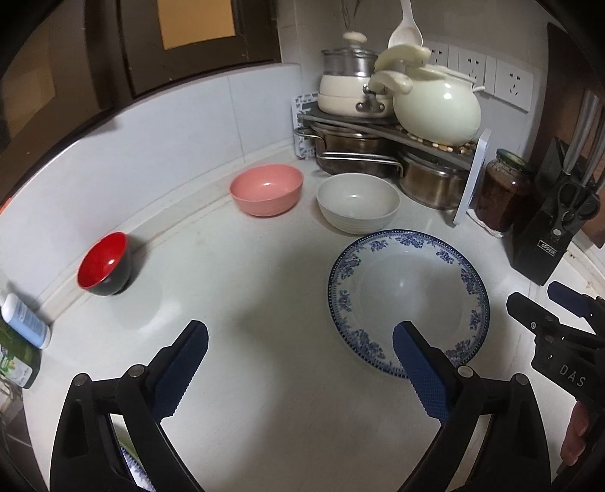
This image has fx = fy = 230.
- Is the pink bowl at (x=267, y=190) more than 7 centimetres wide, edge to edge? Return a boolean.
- true
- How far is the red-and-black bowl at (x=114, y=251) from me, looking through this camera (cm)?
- Approximately 32 centimetres.
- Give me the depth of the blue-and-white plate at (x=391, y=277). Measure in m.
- Maybe 0.29 metres.
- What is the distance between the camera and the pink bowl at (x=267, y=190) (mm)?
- Estimated at 424 millimetres.
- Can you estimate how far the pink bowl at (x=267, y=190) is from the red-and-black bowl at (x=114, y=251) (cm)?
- Roughly 31 centimetres.
